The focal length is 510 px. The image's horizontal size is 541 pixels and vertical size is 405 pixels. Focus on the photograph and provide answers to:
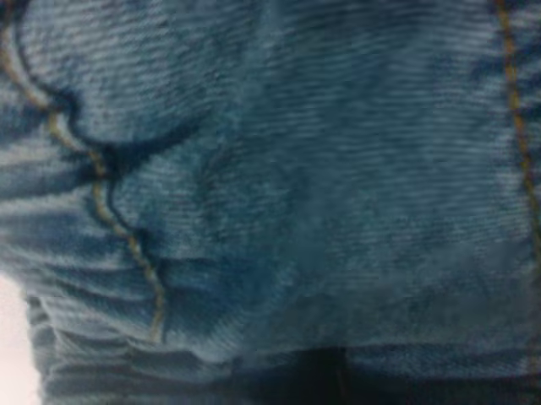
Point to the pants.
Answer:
(297, 168)

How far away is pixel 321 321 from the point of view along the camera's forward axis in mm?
119

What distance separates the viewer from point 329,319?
11.9 cm
